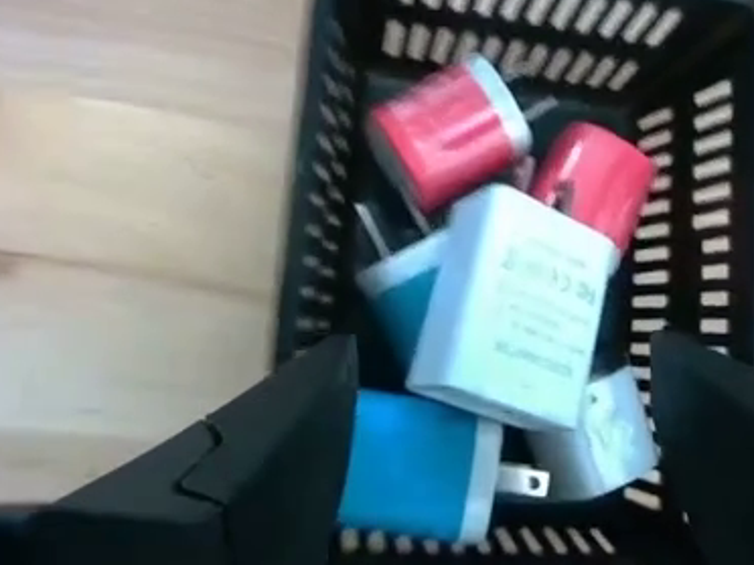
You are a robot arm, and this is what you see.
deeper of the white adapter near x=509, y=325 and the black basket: the black basket
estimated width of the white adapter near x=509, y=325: 4.0 cm
